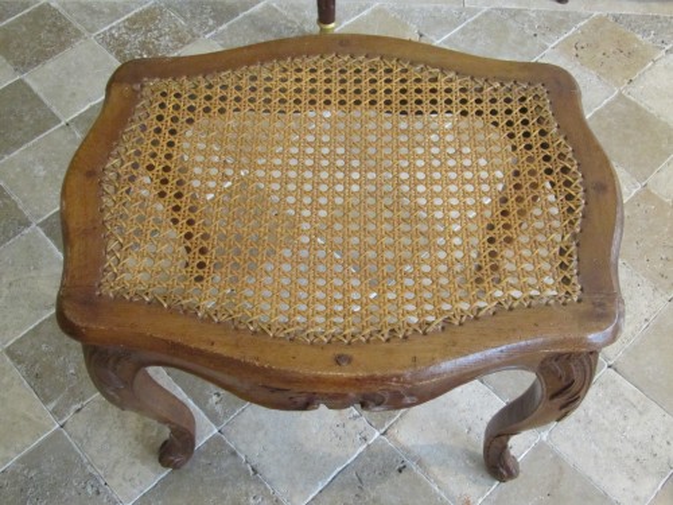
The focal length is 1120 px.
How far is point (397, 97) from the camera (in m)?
1.15
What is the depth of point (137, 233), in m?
1.05
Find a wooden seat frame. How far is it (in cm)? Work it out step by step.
Location: (339, 362)
Edges: (61, 286), (618, 298)
Apparent size = sqrt((618 - 61)^2 + (298 - 286)^2) = 557 px
Physical size ≈ 49.8 cm
Depth = focal length * physical size / apparent size = 1120 * 49.8 / 557 = 100.1 cm
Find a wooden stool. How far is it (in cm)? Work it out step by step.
Location: (341, 233)
Edges: (66, 225), (619, 233)
Apparent size = sqrt((619 - 66)^2 + (233 - 225)^2) = 553 px
Physical size ≈ 52.4 cm
Depth = focal length * physical size / apparent size = 1120 * 52.4 / 553 = 106.1 cm
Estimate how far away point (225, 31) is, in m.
1.77
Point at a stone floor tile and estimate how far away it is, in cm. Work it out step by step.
Location: (53, 368)
Edges: (30, 330), (77, 408)
Apparent size = sqrt((77 - 30)^2 + (408 - 330)^2) = 91 px
Physical size ≈ 11.4 cm
Depth = focal length * physical size / apparent size = 1120 * 11.4 / 91 = 140.3 cm
